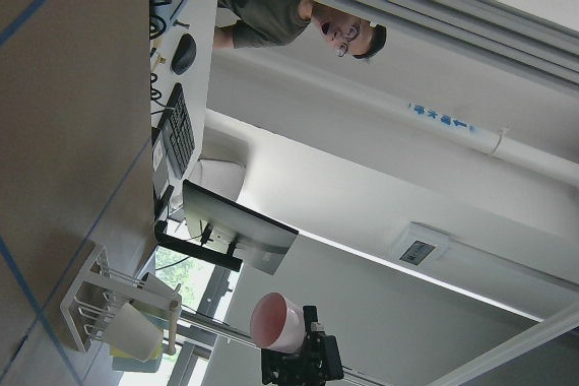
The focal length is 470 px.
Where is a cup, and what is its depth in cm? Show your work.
Location: (277, 329)
Edges: (272, 350), (283, 297)
Apparent size = √((283 − 272)² + (350 − 297)²) = 54 px
Physical size ≈ 8.6 cm
Distance = focal length × physical size ÷ apparent size = 470 × 8.6 ÷ 54 = 74.9 cm
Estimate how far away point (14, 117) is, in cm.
44.5
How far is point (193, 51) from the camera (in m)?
1.228
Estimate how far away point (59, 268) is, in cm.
63.1
